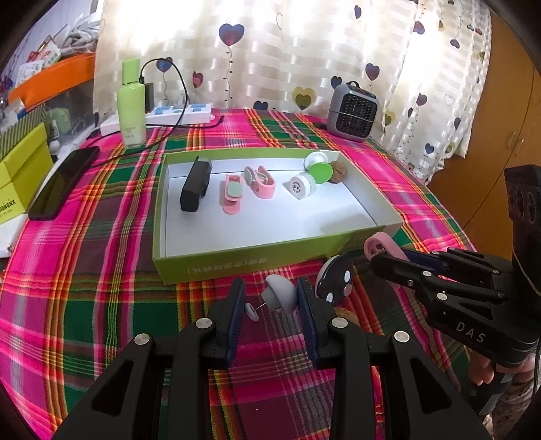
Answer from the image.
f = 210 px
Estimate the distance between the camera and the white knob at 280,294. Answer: 10.7cm.
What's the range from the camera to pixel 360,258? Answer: 19.7cm.
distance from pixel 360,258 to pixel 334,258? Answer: 6.4cm.
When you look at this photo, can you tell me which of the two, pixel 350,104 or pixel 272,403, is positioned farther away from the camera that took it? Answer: Pixel 350,104.
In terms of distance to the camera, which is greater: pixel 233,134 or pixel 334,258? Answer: Pixel 233,134.
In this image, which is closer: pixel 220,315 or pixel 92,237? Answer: Pixel 220,315.
